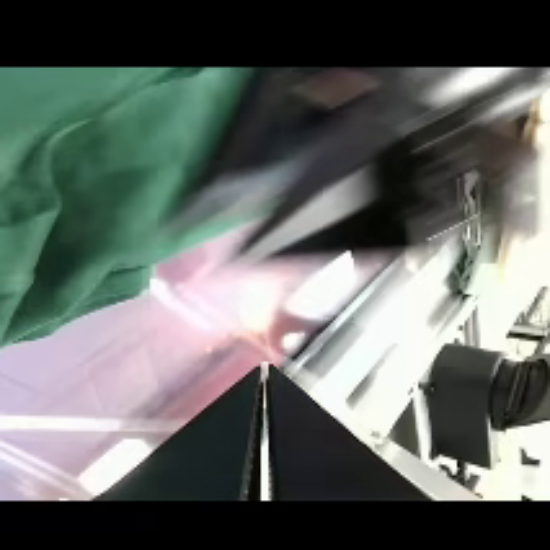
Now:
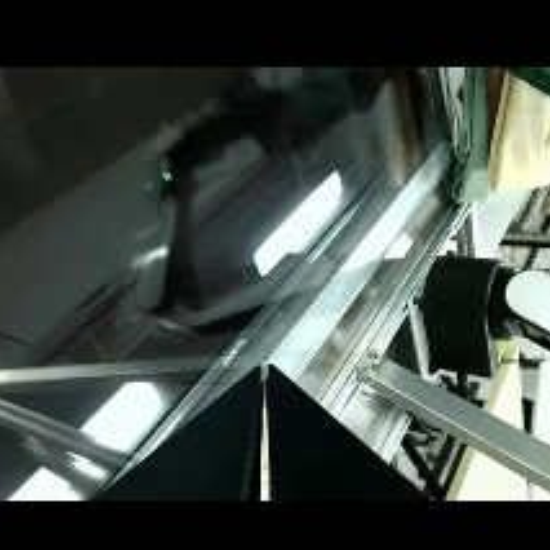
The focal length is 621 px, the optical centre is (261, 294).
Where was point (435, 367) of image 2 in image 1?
[436, 453]
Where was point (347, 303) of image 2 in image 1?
[355, 382]
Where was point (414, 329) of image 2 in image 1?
[417, 414]
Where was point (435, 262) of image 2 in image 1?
[442, 348]
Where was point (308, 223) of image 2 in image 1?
[323, 301]
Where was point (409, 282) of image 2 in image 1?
[416, 366]
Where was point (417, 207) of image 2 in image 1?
[427, 295]
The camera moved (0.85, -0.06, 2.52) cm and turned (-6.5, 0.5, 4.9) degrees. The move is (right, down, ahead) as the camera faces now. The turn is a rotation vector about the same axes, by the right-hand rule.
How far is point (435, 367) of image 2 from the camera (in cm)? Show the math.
In image 1: (436, 453)
Lens distortion: small
Corrected for the turn = (436, 453) rotated by (6.5, -0.5, -4.9) degrees = (436, 365)
Disparity in y = 365 - 367 = -2 px, too small to triangulate
Depth ~ 74.6 cm
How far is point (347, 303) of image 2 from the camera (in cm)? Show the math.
In image 1: (355, 382)
Lens distortion: small
Corrected for the turn = (355, 382) rotated by (6.5, -0.5, -4.9) degrees = (353, 303)
Disparity in x = 353 - 347 = 6 px, too small to triangulate
Depth ~ 58.5 cm
